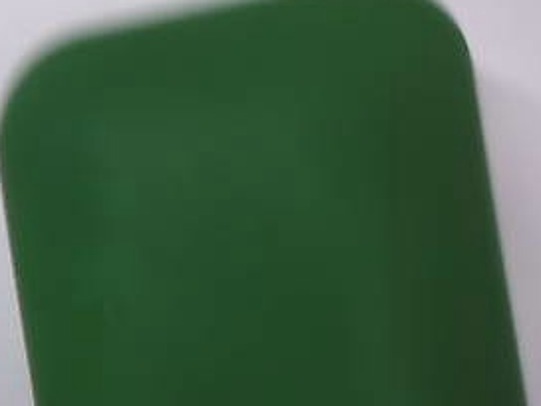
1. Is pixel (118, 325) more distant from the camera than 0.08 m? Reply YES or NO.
YES
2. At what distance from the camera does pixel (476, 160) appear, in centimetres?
Somewhere near 16.2 cm.
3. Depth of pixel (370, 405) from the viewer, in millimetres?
The camera is 154 mm from pixel (370, 405).
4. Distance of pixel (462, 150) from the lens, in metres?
Close to 0.159 m.
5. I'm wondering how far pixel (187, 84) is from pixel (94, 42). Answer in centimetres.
It's about 2.2 cm.
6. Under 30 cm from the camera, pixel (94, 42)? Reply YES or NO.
YES
